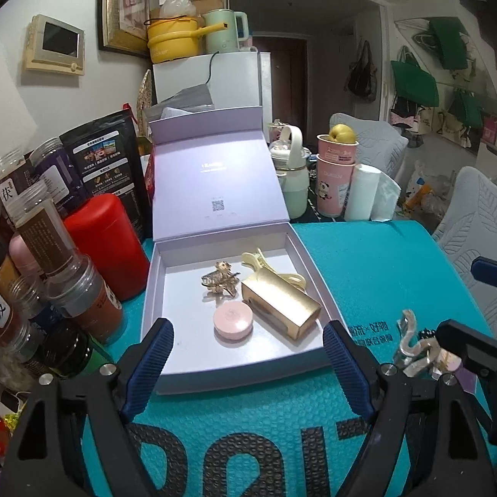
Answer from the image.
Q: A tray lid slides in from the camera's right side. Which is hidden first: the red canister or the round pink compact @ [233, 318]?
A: the round pink compact
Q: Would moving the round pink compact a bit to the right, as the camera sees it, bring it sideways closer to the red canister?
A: no
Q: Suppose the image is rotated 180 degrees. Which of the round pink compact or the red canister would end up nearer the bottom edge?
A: the red canister
